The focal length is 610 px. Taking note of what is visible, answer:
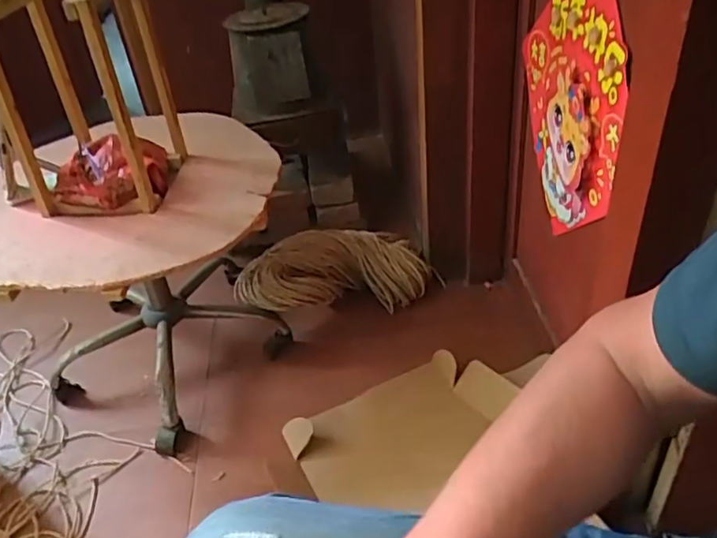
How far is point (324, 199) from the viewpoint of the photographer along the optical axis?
1441 mm

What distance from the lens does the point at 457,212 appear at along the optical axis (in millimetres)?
1241

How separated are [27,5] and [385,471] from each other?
89.9cm

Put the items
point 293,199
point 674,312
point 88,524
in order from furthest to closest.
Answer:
point 293,199 > point 88,524 > point 674,312

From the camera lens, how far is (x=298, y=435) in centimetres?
102.3

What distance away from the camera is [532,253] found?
1176 mm

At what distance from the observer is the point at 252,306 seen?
3.861ft

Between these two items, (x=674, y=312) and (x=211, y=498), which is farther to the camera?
(x=211, y=498)

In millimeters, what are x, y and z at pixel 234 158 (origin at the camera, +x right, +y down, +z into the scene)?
(-213, -191, 1041)

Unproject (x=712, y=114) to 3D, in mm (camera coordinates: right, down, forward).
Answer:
(300, -131, 526)

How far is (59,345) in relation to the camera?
1279 millimetres

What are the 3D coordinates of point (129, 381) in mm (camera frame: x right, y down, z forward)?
(-456, 224, 1196)

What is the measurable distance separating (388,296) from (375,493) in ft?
1.332

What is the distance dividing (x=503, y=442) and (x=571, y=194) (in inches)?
22.48

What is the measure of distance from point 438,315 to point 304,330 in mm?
282

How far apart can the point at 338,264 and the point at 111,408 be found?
0.519 metres

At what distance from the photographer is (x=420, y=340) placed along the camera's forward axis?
1229 mm

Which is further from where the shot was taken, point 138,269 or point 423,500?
point 423,500

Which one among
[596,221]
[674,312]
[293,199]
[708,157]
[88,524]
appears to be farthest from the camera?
[293,199]

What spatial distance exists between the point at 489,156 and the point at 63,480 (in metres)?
0.941

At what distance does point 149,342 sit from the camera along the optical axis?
3.854ft

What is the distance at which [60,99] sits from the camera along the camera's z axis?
97.5 centimetres

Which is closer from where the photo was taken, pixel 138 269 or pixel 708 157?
pixel 708 157
